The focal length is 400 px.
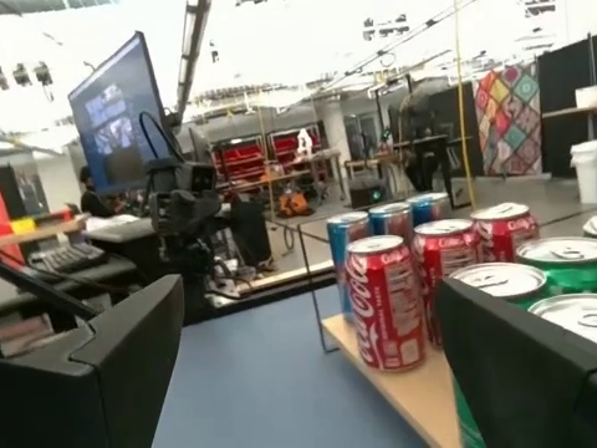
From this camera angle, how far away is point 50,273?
42.47 inches

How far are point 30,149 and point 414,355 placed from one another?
4972 mm

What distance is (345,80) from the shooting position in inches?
201.99

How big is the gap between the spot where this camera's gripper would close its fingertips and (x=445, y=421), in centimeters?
26.7

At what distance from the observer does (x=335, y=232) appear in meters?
0.49

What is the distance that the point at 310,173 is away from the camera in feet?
16.32

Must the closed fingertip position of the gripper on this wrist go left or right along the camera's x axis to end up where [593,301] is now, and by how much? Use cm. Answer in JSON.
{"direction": "right", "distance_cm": 13.9}

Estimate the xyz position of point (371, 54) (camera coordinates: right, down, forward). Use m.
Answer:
(0.913, -2.143, 5.120)

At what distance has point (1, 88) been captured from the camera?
3.97 metres

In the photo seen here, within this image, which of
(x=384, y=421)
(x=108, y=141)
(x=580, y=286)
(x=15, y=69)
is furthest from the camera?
(x=15, y=69)

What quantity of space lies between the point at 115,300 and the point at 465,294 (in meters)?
1.18

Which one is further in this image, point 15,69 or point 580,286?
point 15,69

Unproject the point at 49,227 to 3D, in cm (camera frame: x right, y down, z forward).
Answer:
(-126.2, 1.6, 196.1)

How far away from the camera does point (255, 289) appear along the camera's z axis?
84.8 centimetres

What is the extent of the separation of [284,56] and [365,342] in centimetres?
506.1

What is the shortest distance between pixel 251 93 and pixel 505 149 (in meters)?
3.16

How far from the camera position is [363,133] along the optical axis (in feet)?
16.40

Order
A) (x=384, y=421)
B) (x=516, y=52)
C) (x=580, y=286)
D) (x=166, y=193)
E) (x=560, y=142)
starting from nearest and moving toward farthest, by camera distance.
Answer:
1. (x=580, y=286)
2. (x=384, y=421)
3. (x=166, y=193)
4. (x=560, y=142)
5. (x=516, y=52)

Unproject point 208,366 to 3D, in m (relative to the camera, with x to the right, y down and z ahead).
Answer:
(-0.131, 0.207, 0.575)

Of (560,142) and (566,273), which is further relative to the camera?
(560,142)

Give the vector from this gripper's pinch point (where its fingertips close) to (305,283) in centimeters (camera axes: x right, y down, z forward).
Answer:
(0.8, 10.4, 73.1)

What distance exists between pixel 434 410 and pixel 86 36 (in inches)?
168.43

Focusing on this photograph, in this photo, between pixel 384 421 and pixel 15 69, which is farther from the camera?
pixel 15 69

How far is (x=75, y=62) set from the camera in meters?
3.98

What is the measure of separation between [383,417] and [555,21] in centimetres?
570.6

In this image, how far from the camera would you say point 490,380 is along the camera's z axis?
8.6cm

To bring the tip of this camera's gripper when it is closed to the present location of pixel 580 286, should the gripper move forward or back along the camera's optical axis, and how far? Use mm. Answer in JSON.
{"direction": "forward", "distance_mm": 144}
